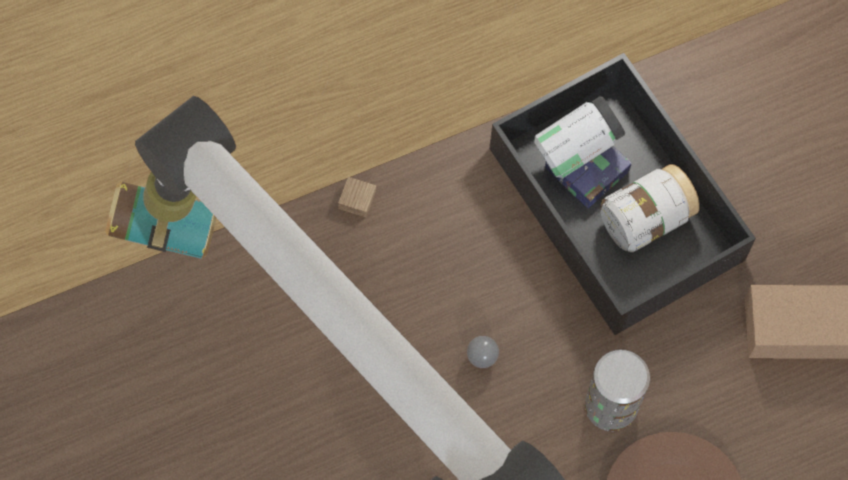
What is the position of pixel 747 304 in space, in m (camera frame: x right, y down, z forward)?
(0.406, 0.081, 2.496)

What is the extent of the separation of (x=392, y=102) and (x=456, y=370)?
1.005 meters

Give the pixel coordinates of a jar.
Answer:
[649,208]

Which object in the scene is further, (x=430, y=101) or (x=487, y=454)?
(x=430, y=101)

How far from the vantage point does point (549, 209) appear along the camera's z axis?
247.9cm

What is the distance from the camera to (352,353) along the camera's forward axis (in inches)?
77.08

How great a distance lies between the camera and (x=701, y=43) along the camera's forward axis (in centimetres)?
265.4

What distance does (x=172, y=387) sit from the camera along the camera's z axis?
245.5 centimetres

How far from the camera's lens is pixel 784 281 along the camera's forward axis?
2527 mm

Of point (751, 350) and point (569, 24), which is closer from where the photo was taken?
point (751, 350)

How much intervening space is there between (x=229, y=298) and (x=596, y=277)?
46.2 cm

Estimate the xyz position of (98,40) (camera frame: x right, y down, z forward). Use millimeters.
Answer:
(-561, -344, 3423)

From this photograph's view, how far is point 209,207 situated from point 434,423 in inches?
13.94

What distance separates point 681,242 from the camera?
2.541 meters

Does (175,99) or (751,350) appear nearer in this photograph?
(751,350)

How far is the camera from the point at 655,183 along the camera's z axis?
249.0 cm

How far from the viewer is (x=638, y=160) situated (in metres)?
2.584

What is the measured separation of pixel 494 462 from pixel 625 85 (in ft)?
2.812
